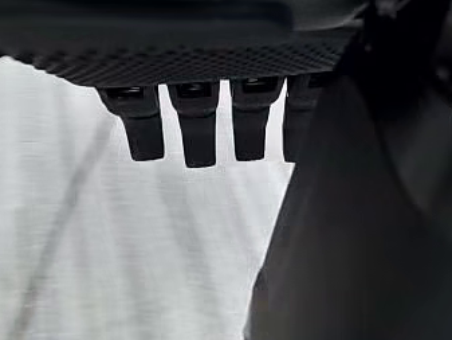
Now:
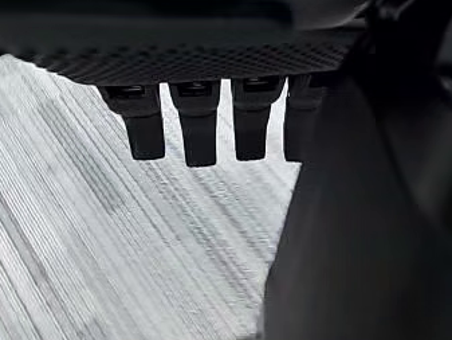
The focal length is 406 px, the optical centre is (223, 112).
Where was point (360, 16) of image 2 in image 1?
on the gripper
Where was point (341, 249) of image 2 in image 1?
on the gripper
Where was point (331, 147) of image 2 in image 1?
on the gripper
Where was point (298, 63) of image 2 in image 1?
on the gripper
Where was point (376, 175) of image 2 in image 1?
on the gripper
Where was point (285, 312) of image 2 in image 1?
on the gripper
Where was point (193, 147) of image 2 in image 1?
on the gripper
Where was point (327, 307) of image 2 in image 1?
on the gripper
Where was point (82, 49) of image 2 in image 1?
on the gripper
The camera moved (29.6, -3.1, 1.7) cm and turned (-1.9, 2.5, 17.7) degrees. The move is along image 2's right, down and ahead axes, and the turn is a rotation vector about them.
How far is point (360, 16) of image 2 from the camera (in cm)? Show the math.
In image 1: it moves with the camera, so can't triangulate
Estimated depth ≈ 6.8 cm
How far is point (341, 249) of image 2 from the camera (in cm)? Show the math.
In image 1: it moves with the camera, so can't triangulate
Estimated depth ≈ 7.4 cm
